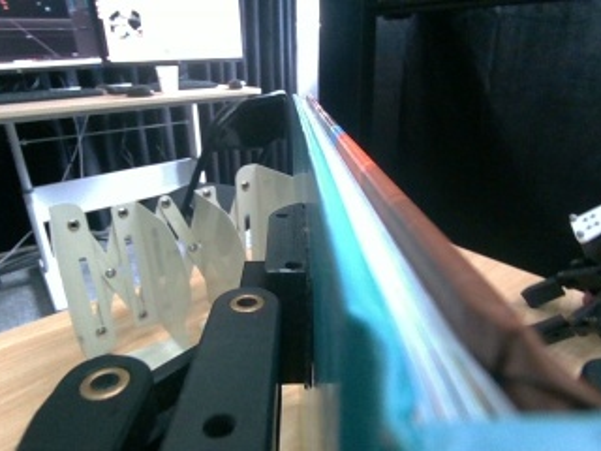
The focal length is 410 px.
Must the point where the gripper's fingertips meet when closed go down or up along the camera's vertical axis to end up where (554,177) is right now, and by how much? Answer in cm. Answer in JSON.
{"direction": "up", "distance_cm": 14.8}

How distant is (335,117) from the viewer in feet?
5.167

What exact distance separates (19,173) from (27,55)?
438 mm

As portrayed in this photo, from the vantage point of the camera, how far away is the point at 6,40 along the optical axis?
1408mm

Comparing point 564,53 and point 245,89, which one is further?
point 245,89

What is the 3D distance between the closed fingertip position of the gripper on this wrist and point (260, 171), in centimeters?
33.4

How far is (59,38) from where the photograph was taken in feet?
4.964

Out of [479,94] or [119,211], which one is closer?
[119,211]

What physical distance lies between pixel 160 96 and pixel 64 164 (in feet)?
2.414

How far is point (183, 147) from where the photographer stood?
221.8 centimetres

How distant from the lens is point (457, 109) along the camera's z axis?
1419mm

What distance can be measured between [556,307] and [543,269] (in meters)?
0.931

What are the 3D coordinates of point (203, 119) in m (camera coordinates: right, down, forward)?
(-0.520, -0.569, 2.174)

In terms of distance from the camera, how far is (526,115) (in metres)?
1.238

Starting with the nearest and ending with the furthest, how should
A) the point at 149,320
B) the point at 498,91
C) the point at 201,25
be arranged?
the point at 149,320 < the point at 498,91 < the point at 201,25

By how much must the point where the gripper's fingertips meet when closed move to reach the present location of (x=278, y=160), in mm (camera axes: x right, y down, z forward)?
(-148, -426, 2528)

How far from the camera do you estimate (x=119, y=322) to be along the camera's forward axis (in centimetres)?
46.0

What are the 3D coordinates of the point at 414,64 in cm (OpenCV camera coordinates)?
(41.9, -59.5, 152.1)

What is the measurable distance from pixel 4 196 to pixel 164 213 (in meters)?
1.674

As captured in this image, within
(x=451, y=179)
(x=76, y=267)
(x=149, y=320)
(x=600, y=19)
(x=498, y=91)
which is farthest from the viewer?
(x=451, y=179)

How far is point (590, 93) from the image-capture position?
109.7 centimetres

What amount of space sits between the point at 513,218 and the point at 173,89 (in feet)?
4.240

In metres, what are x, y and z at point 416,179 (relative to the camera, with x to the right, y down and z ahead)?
(0.455, -0.182, 1.629)

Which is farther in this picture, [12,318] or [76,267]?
[12,318]

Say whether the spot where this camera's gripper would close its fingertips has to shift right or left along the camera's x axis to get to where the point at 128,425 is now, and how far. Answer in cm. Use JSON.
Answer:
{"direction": "left", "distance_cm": 3.0}

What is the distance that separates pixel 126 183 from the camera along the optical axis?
1813 mm

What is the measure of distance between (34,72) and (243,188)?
1.526 metres
